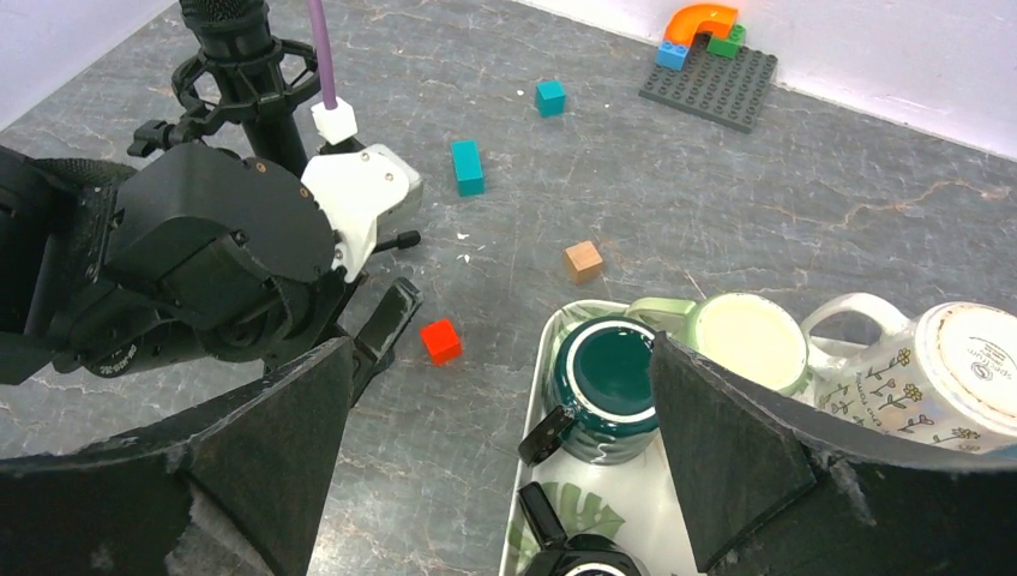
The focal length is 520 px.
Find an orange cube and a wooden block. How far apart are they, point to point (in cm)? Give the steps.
Orange cube: pixel (443, 345), depth: about 41.1 cm
Wooden block: pixel (584, 263), depth: about 44.8 cm
Difference in the image plane: about 13.5 cm
Depth difference = 44.8 - 41.1 = 3.7 cm
Total distance = sqrt(difference in the image plane^2 + depth difference^2) = sqrt(13.5^2 + 3.7^2) = 14.0 cm
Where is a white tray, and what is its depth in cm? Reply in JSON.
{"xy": [612, 501], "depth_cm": 37.5}
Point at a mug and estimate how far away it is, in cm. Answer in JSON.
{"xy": [922, 389], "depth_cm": 30.8}
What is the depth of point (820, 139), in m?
0.556
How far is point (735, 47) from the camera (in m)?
0.588
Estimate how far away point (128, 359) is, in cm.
21.9
